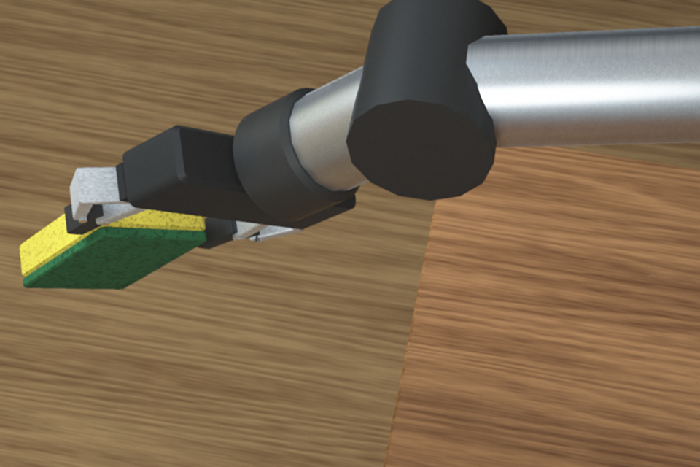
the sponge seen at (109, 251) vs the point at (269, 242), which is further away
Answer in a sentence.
The point at (269, 242) is more distant.
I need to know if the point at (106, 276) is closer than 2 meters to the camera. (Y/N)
Y
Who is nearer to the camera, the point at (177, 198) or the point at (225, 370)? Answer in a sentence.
The point at (177, 198) is nearer.
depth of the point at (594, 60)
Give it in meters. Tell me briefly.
Approximately 0.635 meters.
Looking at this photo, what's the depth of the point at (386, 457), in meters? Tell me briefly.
0.900 meters or so.
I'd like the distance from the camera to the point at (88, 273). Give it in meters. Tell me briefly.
Around 0.842 meters.
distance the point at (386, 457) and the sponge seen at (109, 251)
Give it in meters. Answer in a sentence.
My estimate is 0.229 meters.
